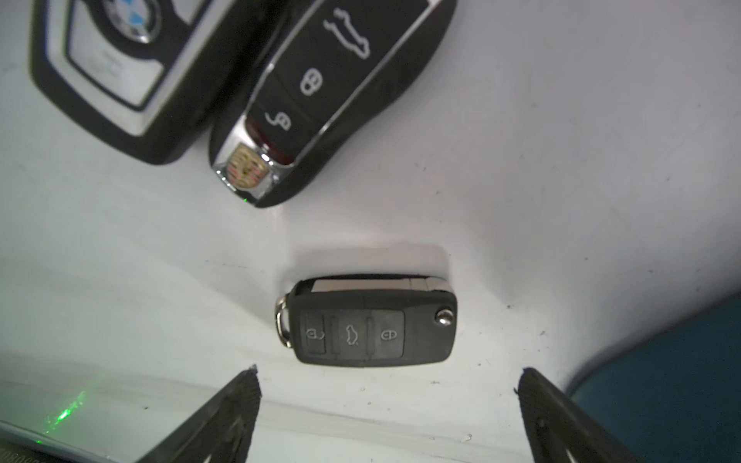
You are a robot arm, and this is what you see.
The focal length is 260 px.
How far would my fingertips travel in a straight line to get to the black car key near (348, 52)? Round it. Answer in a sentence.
Right now, the black car key near (348, 52) is 10 centimeters from the gripper tips.
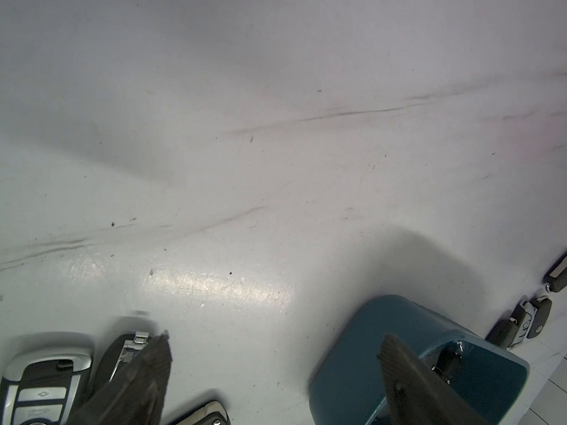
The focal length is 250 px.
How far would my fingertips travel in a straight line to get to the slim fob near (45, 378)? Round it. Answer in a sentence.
Right now, the slim fob near (45, 378) is 14 centimeters from the gripper tips.
